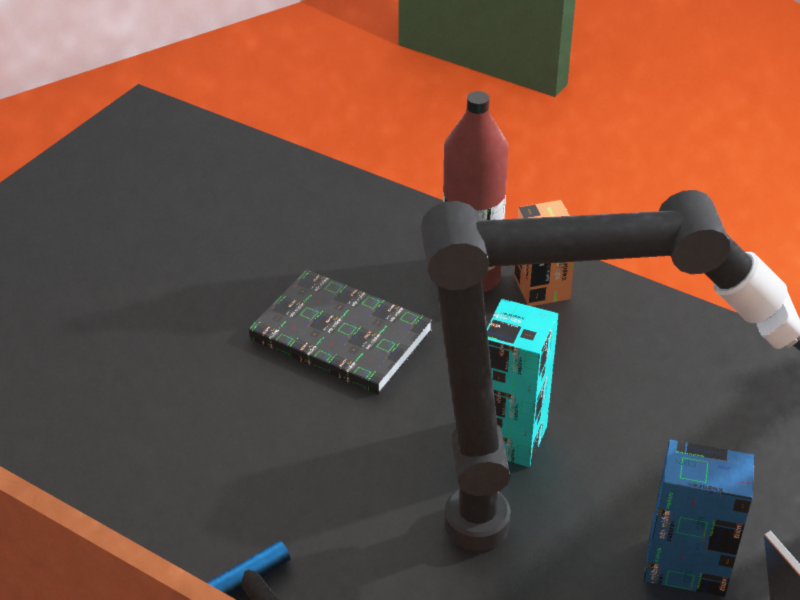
How far off is the box at pixel column 522, row 375 from whoever took this picture?
a. 2.5 metres b. 1.6 metres
Answer: b.
what depth is the book at pixel column 341, row 330 at
a. 3.7 metres b. 1.8 metres
Answer: b.
Of the spot at column 438, row 32 and the spot at column 521, row 278, which sits deeper in the scene?
a. the spot at column 521, row 278 b. the spot at column 438, row 32
Answer: b.
depth of the spot at column 480, row 73
a. 4.0 metres b. 2.3 metres c. 1.3 metres
Answer: a.
Quick one: the spot at column 507, row 205 or the spot at column 793, row 24, which is farther out from the camera?
a. the spot at column 793, row 24 b. the spot at column 507, row 205
Answer: a.
Estimate how far from the lens the spot at column 113, row 202 is.
a. 2.1 metres b. 1.0 metres
Answer: a.
Work out how far the spot at column 629, row 97 is from the camera's viewpoint.
a. 5.7 metres b. 3.9 metres
Answer: b.
